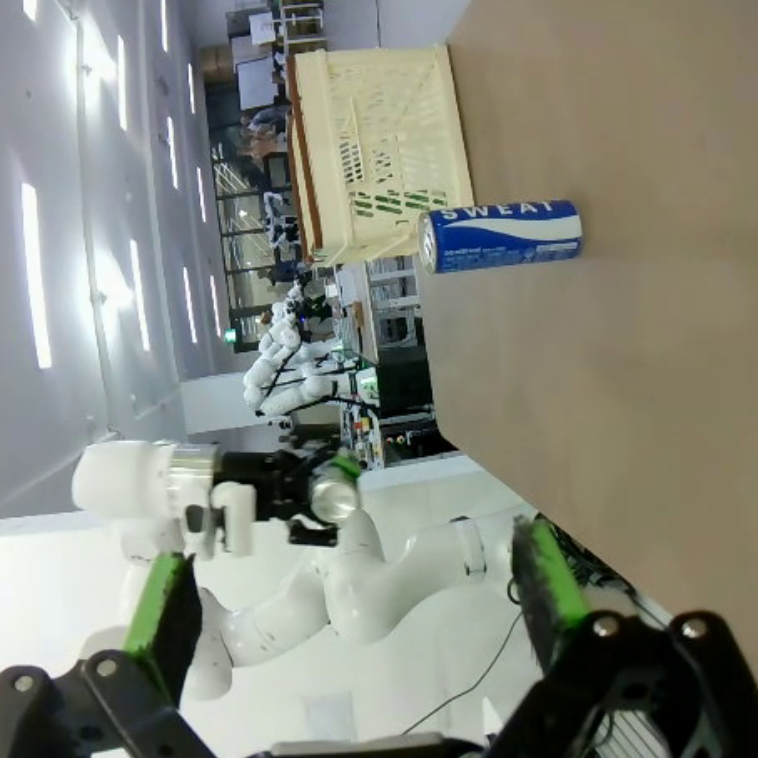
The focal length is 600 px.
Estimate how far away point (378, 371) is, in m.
3.29
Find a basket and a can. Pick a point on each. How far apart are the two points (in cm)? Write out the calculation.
Basket: at (381, 144), depth: about 69.2 cm
Can: at (481, 236), depth: about 45.7 cm
Difference in the image plane: about 18.7 cm
Depth difference = 69.2 - 45.7 = 23.5 cm
Straight-line distance = sqrt(difference in the image plane^2 + depth difference^2) = sqrt(18.7^2 + 23.5^2) = 30.0 cm
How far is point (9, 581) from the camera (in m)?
1.85
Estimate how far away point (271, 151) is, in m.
5.52
